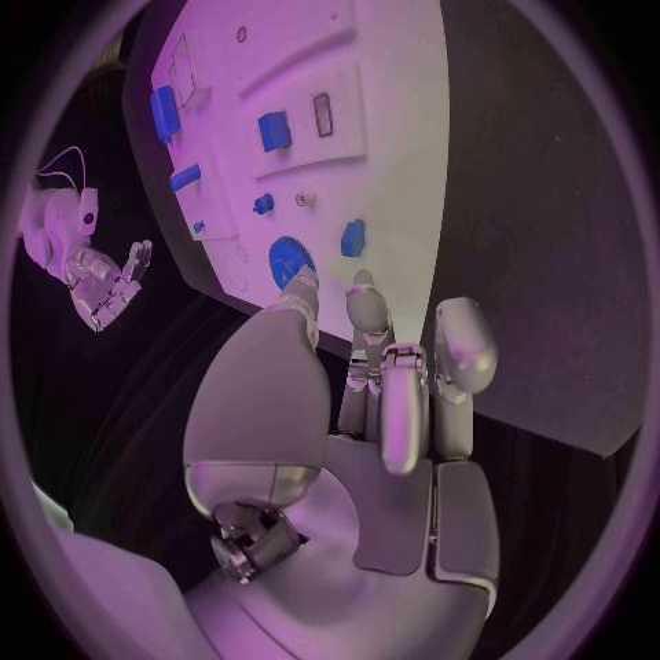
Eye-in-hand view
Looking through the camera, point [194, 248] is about 334mm away.
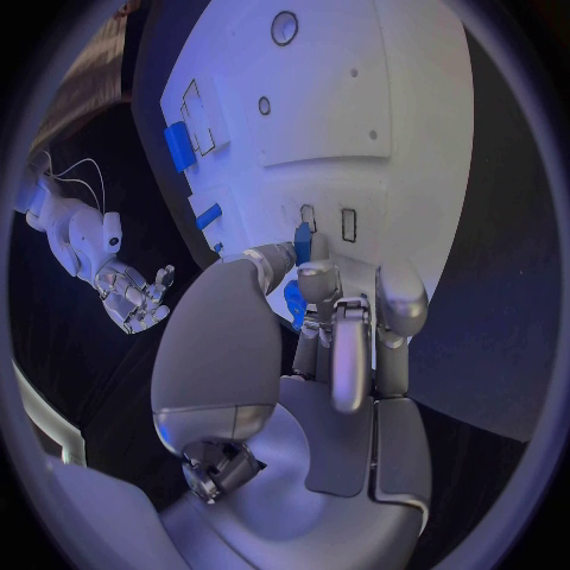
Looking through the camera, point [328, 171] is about 109mm away.
